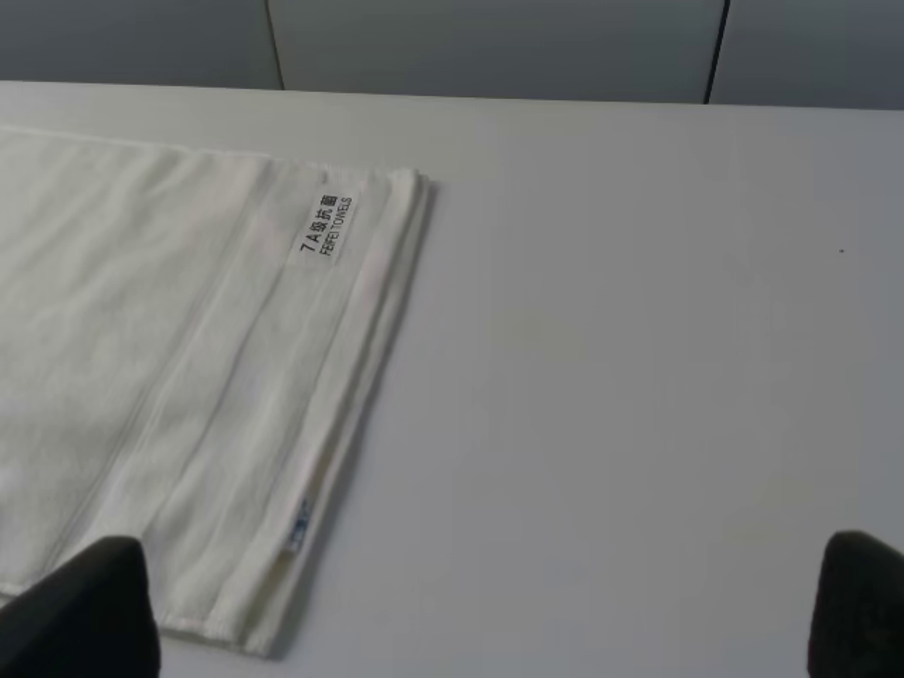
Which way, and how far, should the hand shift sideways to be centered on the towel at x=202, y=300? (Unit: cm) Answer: Left 14.9 cm
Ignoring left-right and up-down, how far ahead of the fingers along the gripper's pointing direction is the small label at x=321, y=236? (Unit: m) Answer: 0.428 m
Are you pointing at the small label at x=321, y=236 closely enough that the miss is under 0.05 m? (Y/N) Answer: N
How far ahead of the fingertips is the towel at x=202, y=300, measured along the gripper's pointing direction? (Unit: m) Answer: 0.381 m
